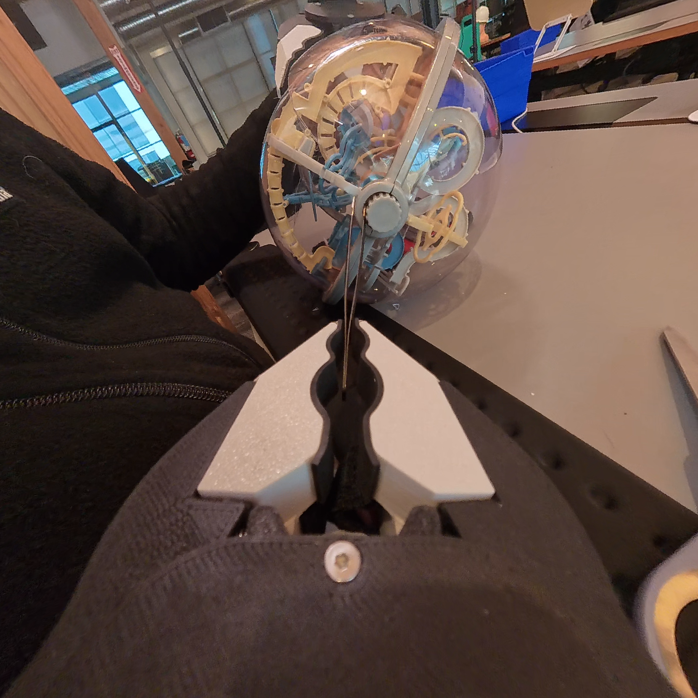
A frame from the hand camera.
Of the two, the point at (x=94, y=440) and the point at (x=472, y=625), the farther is the point at (x=94, y=440).
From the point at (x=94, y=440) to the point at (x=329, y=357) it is 10cm.
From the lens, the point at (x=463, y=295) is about 28cm away.
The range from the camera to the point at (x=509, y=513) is 6cm.
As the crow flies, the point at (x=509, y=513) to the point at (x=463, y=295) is 25cm.
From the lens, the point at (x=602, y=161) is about 38cm away.
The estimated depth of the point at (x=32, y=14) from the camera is 397cm.
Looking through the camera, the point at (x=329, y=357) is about 10cm away.
